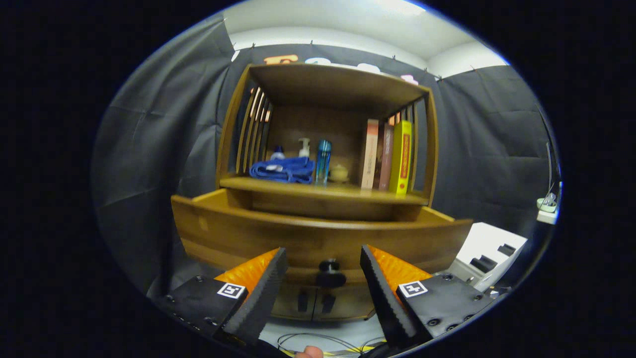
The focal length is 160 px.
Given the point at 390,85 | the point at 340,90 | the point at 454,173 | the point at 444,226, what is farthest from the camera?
the point at 454,173

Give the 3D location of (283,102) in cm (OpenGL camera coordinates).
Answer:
(-19.4, 47.0, -68.9)

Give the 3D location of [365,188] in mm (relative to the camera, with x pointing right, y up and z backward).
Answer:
(151, -13, -569)

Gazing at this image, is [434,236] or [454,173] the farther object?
[454,173]

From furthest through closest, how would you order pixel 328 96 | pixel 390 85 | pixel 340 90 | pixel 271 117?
pixel 271 117 > pixel 328 96 > pixel 340 90 > pixel 390 85

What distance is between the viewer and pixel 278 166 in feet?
1.67

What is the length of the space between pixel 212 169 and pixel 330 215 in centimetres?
99.0

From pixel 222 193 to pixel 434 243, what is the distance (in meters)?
0.47

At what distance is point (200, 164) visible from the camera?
907mm

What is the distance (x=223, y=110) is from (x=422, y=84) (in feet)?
6.17

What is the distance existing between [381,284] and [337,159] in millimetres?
742

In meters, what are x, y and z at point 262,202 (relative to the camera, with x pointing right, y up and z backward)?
(-0.219, -0.070, -0.552)

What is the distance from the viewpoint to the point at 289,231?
19.8 centimetres

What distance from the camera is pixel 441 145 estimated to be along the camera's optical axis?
1139mm

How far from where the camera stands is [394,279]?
0.08m

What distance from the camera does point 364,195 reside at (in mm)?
421

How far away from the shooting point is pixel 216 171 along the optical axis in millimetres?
369

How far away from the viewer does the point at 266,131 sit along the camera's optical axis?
70.9 centimetres

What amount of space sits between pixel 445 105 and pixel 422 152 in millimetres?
802

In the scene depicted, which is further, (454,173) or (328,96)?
(454,173)

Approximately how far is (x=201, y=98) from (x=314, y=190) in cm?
121.0

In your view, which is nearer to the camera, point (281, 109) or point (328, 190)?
point (328, 190)

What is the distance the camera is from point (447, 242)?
0.21m
